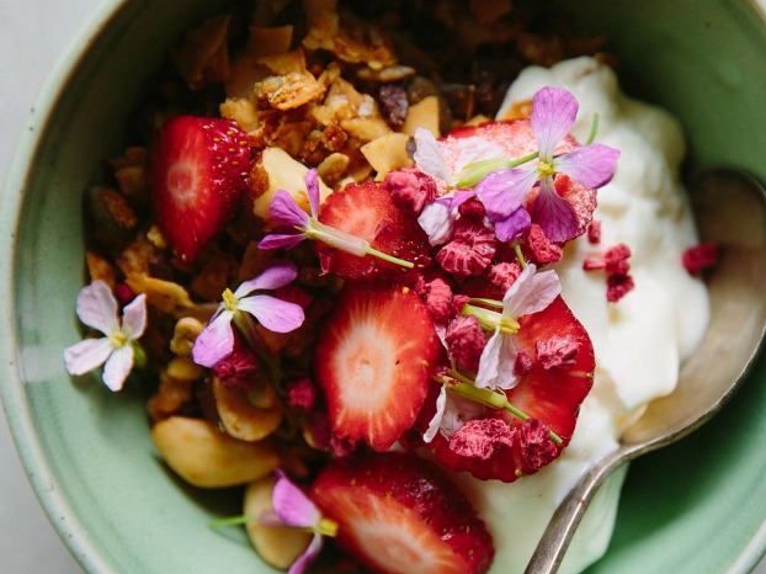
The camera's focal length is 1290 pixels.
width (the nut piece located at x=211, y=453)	0.010 m
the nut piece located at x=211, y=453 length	0.022 m
